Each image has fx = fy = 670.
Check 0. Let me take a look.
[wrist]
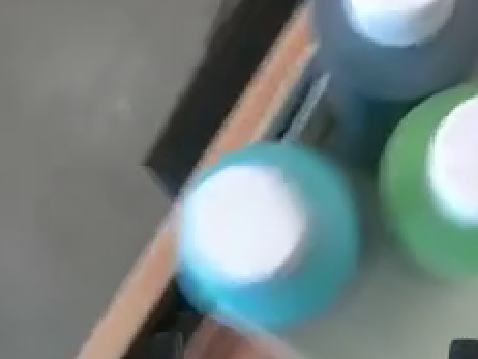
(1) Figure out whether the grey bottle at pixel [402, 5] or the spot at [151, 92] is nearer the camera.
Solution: The grey bottle at pixel [402, 5].
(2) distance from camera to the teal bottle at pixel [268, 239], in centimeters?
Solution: 15.2 cm.
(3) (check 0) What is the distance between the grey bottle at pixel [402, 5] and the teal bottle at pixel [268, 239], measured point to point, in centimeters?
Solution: 6.1 cm.
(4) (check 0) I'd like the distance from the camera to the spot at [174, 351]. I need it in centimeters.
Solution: 9.9 cm.
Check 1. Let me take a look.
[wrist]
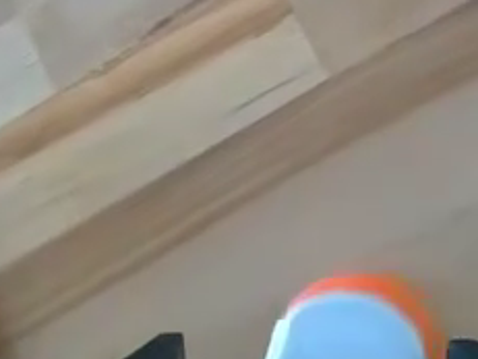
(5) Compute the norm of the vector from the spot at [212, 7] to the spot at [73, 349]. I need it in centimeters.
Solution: 12.2 cm.
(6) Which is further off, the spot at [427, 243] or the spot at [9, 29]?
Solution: The spot at [9, 29].
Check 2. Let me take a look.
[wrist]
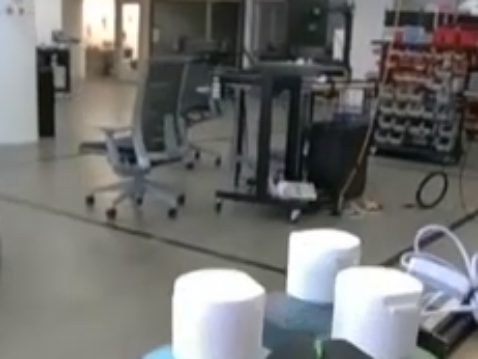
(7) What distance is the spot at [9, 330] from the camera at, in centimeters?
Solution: 247.4 cm.
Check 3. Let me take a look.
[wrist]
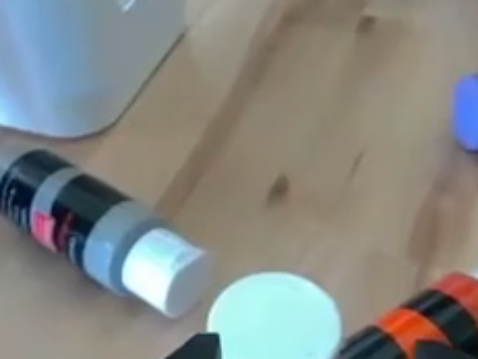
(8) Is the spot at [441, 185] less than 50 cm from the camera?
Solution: Yep.
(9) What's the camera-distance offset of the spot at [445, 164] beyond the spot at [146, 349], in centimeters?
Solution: 6.5 cm.
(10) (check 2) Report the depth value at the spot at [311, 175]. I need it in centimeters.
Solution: 448.8 cm.
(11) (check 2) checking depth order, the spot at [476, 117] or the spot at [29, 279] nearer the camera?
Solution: The spot at [29, 279].
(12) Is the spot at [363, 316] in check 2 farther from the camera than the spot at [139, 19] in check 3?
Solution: Nope.
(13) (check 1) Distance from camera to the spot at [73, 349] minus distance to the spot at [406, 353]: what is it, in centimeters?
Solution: 11.9 cm.
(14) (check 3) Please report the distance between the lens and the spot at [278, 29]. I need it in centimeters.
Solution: 39.4 cm.
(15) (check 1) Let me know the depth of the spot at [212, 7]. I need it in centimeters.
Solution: 22.7 cm.
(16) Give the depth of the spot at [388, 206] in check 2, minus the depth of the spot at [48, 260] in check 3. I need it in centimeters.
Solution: 419.8 cm.
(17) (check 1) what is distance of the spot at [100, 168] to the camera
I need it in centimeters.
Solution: 22.8 cm.
